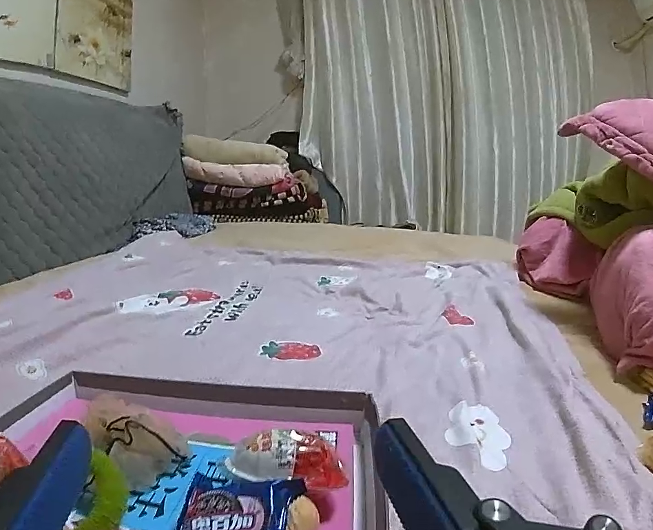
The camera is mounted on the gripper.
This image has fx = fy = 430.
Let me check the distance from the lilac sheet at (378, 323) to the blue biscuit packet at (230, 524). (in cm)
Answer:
46.9cm
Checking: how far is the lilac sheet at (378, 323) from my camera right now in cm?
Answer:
62.9cm
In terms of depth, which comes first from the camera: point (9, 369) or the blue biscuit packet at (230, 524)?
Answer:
the blue biscuit packet at (230, 524)
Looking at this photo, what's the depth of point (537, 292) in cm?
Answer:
85.5cm
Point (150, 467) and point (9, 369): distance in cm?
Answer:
27.5cm
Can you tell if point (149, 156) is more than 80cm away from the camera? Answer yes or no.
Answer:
yes
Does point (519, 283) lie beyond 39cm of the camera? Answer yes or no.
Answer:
yes
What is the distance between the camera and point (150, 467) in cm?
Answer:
24.4cm
